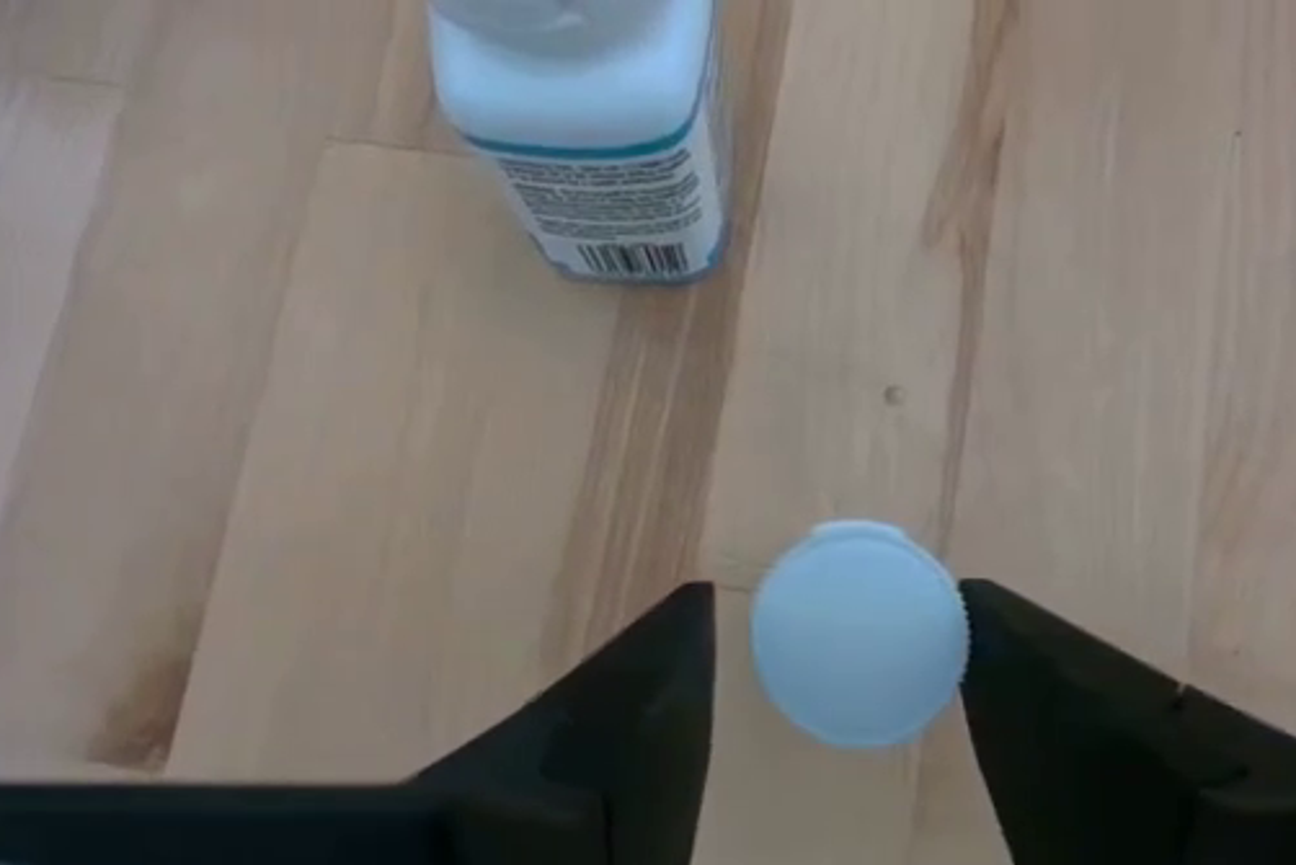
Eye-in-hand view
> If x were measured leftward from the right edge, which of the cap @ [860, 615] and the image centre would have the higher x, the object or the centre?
The centre.
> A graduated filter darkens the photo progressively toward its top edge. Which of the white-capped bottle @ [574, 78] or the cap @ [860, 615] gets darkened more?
The white-capped bottle.
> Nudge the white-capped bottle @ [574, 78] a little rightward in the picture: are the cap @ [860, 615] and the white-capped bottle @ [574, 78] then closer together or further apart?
Closer together.
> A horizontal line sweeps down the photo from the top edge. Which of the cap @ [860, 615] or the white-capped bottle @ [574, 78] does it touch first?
The white-capped bottle.
